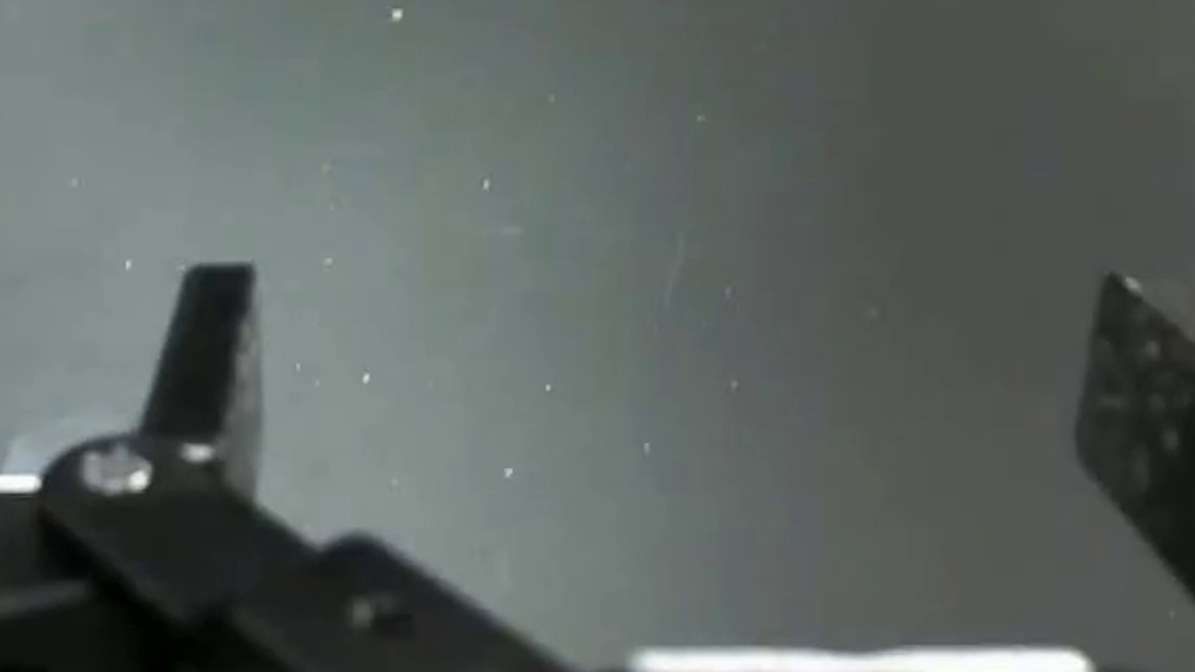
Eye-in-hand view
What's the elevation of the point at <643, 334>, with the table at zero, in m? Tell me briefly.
It's 0.000 metres up.
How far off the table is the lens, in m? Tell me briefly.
It's 0.466 metres up.
